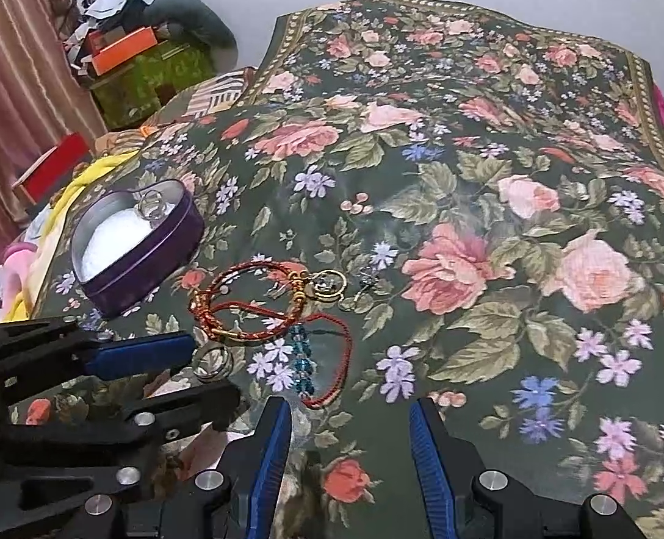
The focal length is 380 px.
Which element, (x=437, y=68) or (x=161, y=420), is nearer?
(x=161, y=420)

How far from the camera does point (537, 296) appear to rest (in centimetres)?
14.1

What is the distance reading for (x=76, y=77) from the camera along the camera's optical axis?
4.314ft

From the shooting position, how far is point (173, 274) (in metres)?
0.232

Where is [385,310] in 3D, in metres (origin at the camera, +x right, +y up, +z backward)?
(0.026, -0.020, -0.182)

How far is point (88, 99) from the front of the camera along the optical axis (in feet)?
4.622

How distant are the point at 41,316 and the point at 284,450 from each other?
0.817 ft

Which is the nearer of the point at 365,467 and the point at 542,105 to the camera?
the point at 365,467

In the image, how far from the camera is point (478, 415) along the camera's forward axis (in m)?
0.112

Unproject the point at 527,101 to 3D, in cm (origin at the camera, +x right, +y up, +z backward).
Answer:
(29.3, 26.8, -48.3)

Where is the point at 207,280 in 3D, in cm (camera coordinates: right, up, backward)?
(-7.7, -0.6, -22.5)

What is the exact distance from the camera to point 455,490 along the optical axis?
7.0 cm

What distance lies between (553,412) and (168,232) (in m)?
0.225

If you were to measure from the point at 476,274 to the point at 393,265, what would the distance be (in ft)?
0.147

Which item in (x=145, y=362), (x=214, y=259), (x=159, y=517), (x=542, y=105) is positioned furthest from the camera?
(x=542, y=105)

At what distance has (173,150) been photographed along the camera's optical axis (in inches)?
13.91

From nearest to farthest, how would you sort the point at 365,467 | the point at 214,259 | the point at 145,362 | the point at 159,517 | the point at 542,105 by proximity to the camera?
the point at 159,517 → the point at 365,467 → the point at 145,362 → the point at 214,259 → the point at 542,105

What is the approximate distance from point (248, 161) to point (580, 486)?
271 millimetres

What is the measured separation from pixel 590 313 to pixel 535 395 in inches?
1.72

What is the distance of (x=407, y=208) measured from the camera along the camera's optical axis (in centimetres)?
20.9

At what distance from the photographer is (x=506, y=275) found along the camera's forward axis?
161 millimetres

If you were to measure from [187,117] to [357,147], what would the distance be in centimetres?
93.8

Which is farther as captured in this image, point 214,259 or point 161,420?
point 214,259
